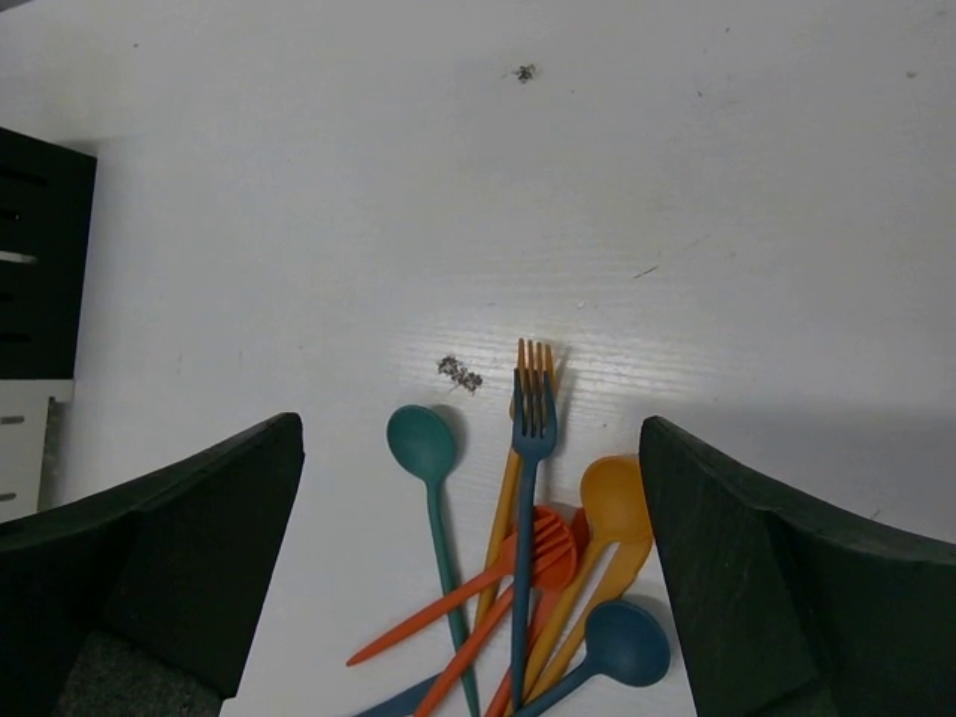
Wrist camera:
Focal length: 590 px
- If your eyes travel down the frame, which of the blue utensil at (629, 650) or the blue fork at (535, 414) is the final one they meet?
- the blue utensil
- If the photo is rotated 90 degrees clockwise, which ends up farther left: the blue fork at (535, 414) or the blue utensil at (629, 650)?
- the blue utensil
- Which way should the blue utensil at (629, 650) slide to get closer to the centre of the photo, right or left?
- left
